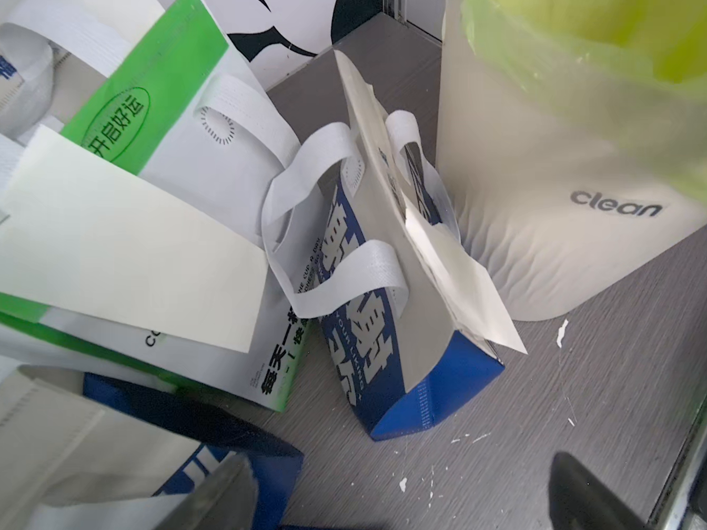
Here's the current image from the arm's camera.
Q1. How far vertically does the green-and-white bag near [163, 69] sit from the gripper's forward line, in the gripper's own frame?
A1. up: 9.5 cm

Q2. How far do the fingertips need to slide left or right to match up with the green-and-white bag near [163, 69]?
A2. left: 12.8 cm

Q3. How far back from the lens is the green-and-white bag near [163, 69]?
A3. 19.6 cm

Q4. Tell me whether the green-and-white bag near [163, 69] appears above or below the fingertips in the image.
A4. above

